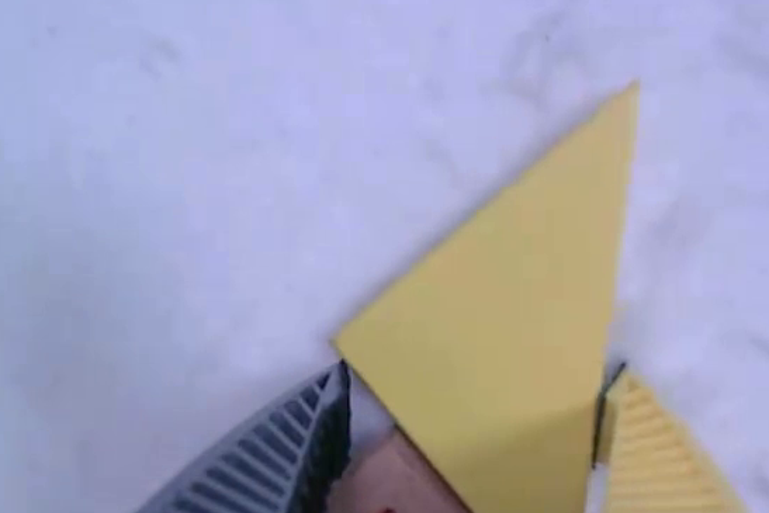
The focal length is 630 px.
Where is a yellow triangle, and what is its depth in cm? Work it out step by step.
Location: (481, 347)
Endpoints: (359, 315), (603, 349)
Span in the image = √((603 − 359)² + (349 − 315)²) = 246 px
Actual span ≈ 4.4 cm
Distance from the camera = focal length × actual span ÷ span in the image = 630 × 4.4 ÷ 246 = 11.3 cm
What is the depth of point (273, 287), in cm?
12.2
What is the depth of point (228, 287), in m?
0.12
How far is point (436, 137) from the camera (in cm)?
11.2
